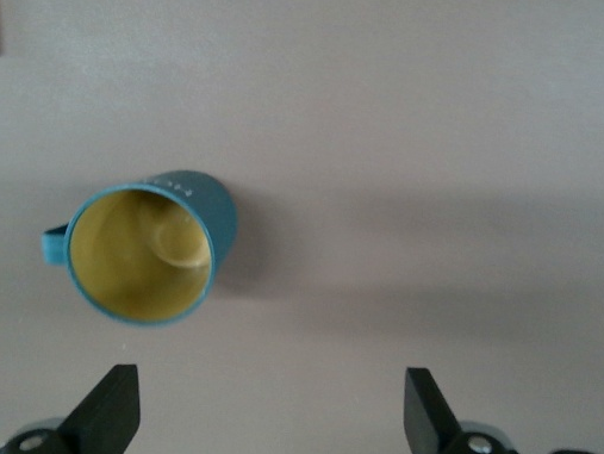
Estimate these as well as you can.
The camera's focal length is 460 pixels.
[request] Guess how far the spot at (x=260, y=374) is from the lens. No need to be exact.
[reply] roughly 377mm
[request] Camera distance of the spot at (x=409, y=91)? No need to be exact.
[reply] roughly 321mm
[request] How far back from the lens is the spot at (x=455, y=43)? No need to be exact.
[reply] roughly 312mm
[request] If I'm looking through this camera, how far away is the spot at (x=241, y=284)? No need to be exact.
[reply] roughly 360mm
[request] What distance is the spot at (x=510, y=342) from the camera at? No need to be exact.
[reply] roughly 364mm
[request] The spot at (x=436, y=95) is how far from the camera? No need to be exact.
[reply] roughly 321mm
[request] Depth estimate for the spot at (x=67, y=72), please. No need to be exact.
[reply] roughly 325mm
